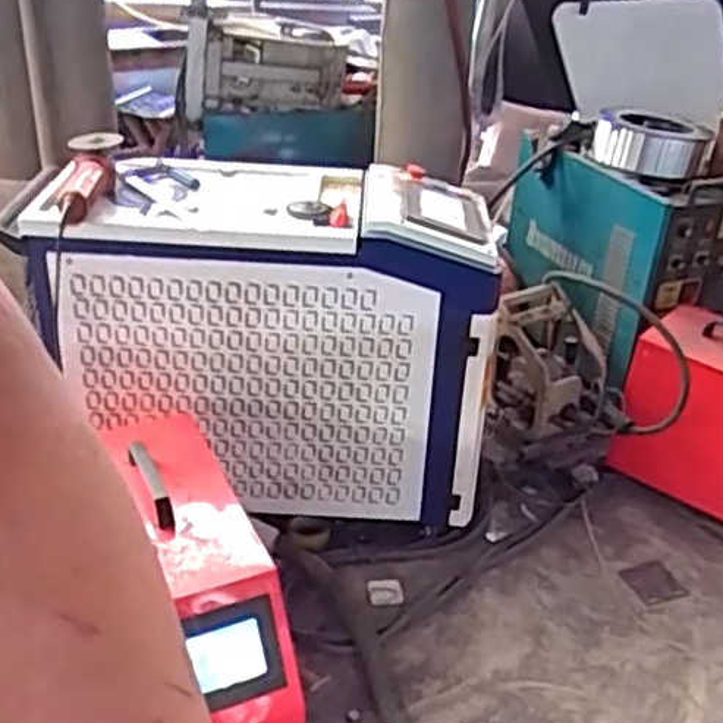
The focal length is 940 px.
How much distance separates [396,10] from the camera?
215.5 cm

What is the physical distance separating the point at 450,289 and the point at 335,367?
26.8 centimetres

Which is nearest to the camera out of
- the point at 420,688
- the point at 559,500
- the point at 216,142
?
the point at 420,688

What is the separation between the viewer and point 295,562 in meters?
1.871

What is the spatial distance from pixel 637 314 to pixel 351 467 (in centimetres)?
71.3

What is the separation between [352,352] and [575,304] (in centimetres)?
65.3

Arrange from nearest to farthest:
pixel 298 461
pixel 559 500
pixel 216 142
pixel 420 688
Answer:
pixel 420 688 < pixel 298 461 < pixel 559 500 < pixel 216 142

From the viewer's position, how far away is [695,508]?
6.876 ft

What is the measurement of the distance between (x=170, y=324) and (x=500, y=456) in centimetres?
91.2

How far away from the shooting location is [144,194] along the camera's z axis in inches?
69.36

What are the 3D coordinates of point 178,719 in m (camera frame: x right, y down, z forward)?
(-0.060, 0.116, 0.299)

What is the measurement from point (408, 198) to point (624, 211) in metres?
0.720

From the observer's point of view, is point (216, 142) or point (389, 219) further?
point (216, 142)

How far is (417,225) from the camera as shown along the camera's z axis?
5.720ft

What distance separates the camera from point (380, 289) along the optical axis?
168.9 centimetres

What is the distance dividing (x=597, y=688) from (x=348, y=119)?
1.643m

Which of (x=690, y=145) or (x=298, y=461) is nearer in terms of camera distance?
(x=298, y=461)

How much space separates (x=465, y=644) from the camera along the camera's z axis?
5.753 ft

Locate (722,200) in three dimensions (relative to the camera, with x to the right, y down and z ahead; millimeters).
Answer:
(847, -377, 2235)

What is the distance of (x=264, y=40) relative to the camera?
2.578 meters

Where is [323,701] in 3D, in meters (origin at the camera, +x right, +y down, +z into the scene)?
(-0.067, 0.600, 1.622)

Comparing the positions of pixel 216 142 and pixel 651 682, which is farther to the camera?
pixel 216 142

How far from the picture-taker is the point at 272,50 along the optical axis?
256.8cm
